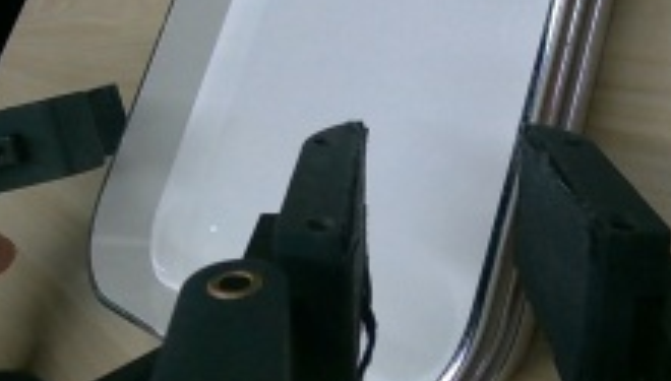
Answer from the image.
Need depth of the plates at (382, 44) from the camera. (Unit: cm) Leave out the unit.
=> 18.2
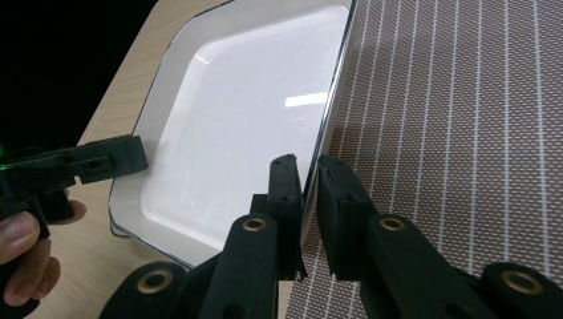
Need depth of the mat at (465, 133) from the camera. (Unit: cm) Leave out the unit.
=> 15.6
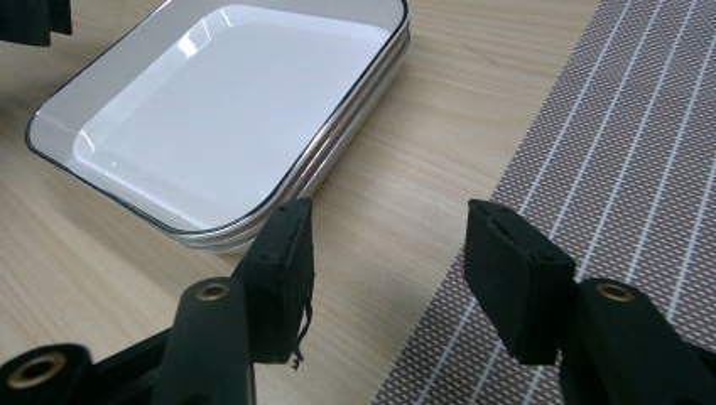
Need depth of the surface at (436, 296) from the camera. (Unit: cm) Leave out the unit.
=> 12.8
